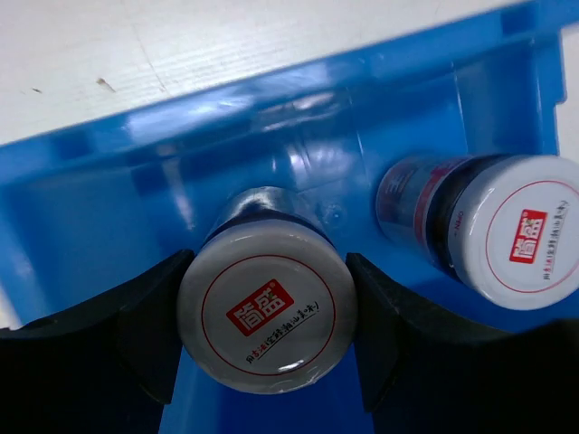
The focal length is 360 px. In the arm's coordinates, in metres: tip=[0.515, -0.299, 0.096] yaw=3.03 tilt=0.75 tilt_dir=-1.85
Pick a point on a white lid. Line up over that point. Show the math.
White lid: pixel (268, 309)
Spot straight below the gripper: (269, 260)
Offset right in the picture ≈ -0.004 m
Offset up in the picture ≈ -0.006 m
Picture right, in the arm's axes = (cos(yaw), sin(yaw)) = (cos(3.03), sin(3.03)) = (-0.994, 0.111)
Picture up, in the arm's axes = (-sin(yaw), cos(yaw)) = (-0.111, -0.994)
Move = offset right × picture right + offset up × picture up = -0.004 × (-0.994, 0.111) + (-0.006) × (-0.111, -0.994) = (0.005, 0.006) m
Target = tip + move = (0.515, -0.299) + (0.005, 0.006) = (0.520, -0.293) m
Distance to move = √(0.005² + 0.006²) = 0.008 m
Already lined up (within 0.02 m)? 0.008 < 0.02, so yes
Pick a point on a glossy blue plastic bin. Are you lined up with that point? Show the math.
Glossy blue plastic bin: pixel (118, 192)
Spot straight below the gripper: (269, 260)
Offset right in the picture ≈ -0.080 m
Offset up in the picture ≈ 0.025 m
Picture right, in the arm's axes = (cos(yaw), sin(yaw)) = (cos(3.03), sin(3.03)) = (-0.994, 0.111)
Picture up, in the arm's axes = (-sin(yaw), cos(yaw)) = (-0.111, -0.994)
Move = offset right × picture right + offset up × picture up = -0.080 × (-0.994, 0.111) + 0.025 × (-0.111, -0.994) = (0.077, -0.034) m
Target = tip + move = (0.515, -0.299) + (0.077, -0.034) = (0.592, -0.333) m
Distance to move = √(0.077² + (-0.034)²) = 0.084 m
Lined up (within 0.02 m)? 0.084 ≥ 0.02, so no
